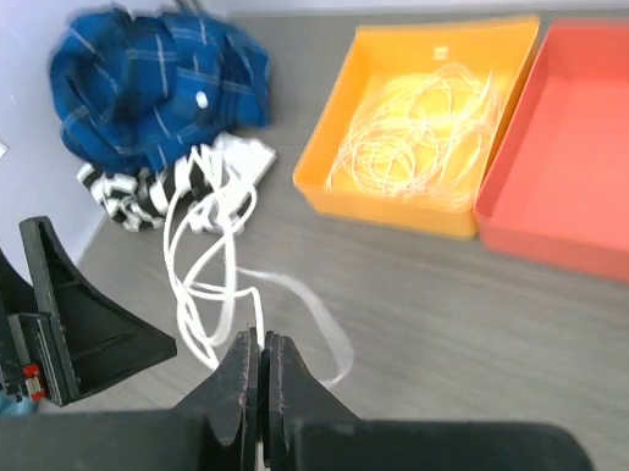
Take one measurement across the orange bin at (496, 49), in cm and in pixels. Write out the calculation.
True size: about 20.7 cm
Opposite edges: (378, 222), (443, 25)
Size in pixels = sqrt((443 - 378)^2 + (222 - 25)^2) = 207 px
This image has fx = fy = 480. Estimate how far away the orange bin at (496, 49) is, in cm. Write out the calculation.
Distance = focal length * true size / size in pixels = 480 * 20.7 / 207 = 48.0 cm
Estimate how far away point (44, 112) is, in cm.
64.8
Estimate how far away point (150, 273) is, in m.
0.607
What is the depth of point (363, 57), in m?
0.535
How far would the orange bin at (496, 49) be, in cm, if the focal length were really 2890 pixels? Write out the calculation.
Distance = focal length * true size / size in pixels = 2890 * 20.7 / 207 = 289.0 cm
